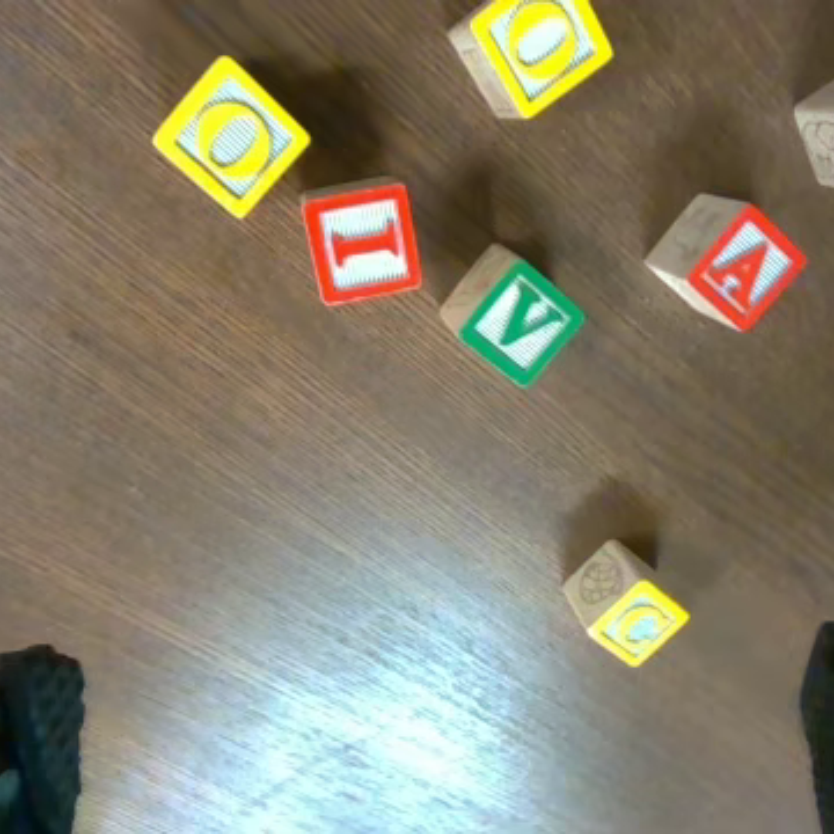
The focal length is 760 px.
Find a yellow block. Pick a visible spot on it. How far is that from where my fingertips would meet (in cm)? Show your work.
Where the fingertips would meet: at (410, 684), depth: about 9.5 cm
Yellow block: at (645, 617), depth: about 28.1 cm
Forward = object depth - fingertip depth = 28.1 - 9.5 = 18.6 cm
Right of the fingertips: about 8.6 cm
Down from the fingertips: about 4.1 cm
Distance = sqrt(forward^2 + right^2 + down^2) = sqrt(18.6^2 + 8.6^2 + 4.1^2) = 20.9 cm
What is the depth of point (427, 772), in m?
0.33
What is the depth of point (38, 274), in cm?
23.2
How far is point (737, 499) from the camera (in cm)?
30.4
